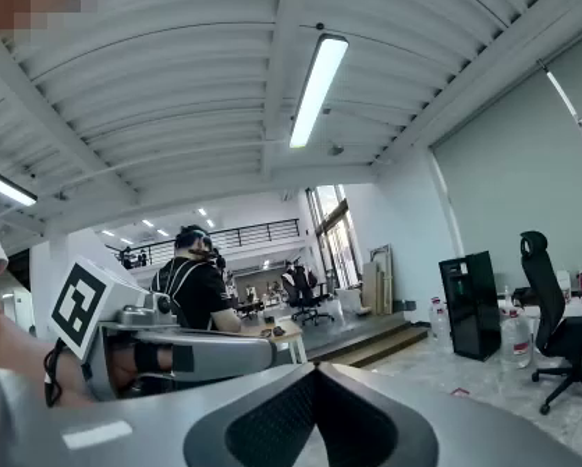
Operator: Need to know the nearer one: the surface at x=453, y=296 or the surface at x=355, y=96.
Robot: surface at x=453, y=296
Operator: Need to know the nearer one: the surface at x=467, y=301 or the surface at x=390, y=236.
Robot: surface at x=467, y=301
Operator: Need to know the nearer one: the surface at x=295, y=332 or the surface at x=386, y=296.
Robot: surface at x=295, y=332
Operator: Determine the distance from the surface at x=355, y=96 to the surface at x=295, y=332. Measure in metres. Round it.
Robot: 2.5
